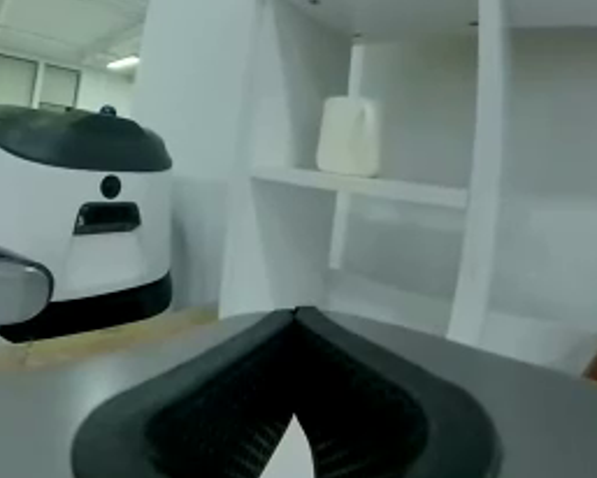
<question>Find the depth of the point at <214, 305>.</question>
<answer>79.9 cm</answer>
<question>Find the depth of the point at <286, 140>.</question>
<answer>46.1 cm</answer>
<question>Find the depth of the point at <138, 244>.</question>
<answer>83.1 cm</answer>
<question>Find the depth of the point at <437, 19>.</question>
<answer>39.2 cm</answer>
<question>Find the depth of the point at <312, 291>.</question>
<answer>59.6 cm</answer>
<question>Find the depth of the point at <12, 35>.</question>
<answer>326.6 cm</answer>
